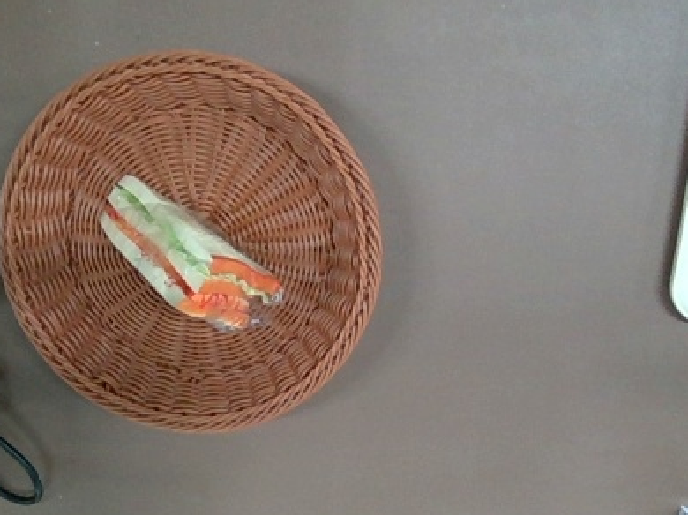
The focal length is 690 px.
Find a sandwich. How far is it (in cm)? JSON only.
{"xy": [191, 254], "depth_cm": 49.5}
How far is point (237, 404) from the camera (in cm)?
54.6
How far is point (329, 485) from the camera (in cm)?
61.8
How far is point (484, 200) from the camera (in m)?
0.557
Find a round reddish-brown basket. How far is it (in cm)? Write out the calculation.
Position in the image: (283, 150)
Edge pixels: (189, 53), (189, 431)
Span in pixels = 431 − 53 = 378 px
True span ≈ 28.7 cm
Distance = focal length × true span / span in pixels = 690 × 28.7 / 378 = 52.4 cm
